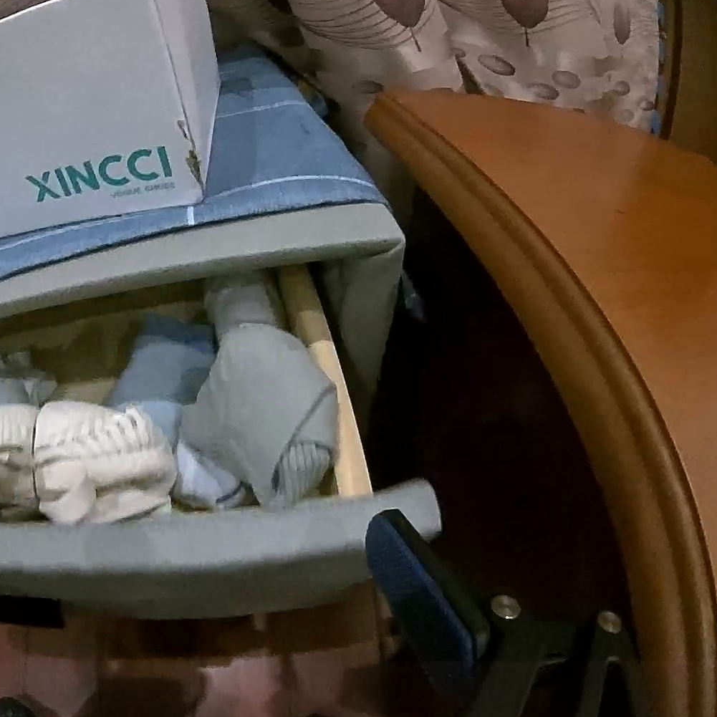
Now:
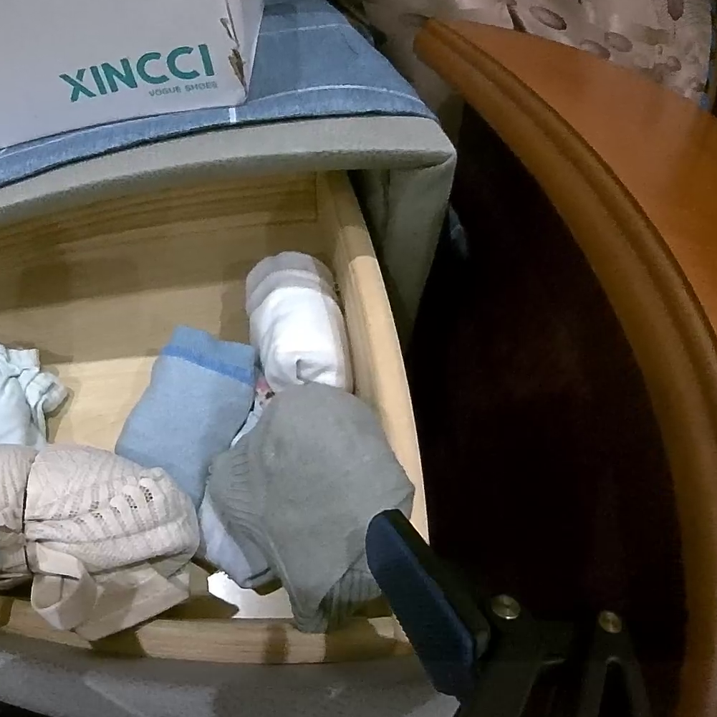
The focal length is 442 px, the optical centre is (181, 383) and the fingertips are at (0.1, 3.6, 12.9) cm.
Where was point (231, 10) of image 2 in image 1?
[186, 111]
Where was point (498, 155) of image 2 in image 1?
[450, 223]
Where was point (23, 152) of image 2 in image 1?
out of view
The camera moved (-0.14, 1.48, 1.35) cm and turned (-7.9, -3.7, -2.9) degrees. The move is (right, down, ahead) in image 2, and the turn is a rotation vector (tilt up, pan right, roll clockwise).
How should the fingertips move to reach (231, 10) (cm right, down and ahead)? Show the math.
In image 1: (186, 111)
Lens distortion: too large to triangulate
Estimated depth ~ 13.2 cm
Right of the camera ~ 2.0 cm
Down from the camera ~ -15.3 cm
Offset = (right, down, depth) - fingertips = (2.0, -15.3, 13.2) - (0.1, 3.6, 12.9) = (1.9, -18.9, 0.3) cm
Is that point where the fingertips would close? no
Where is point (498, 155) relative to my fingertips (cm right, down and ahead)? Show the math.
In image 1: (450, 223)
Lens distortion: too large to triangulate
Estimated depth ~ 18.5 cm
Right of the camera ~ 18.8 cm
Down from the camera ~ -13.6 cm
Offset = (right, down, depth) - fingertips = (18.8, -13.6, 18.5) - (0.1, 3.6, 12.9) = (18.7, -17.2, 5.6) cm
Is that point where the fingertips would close? no
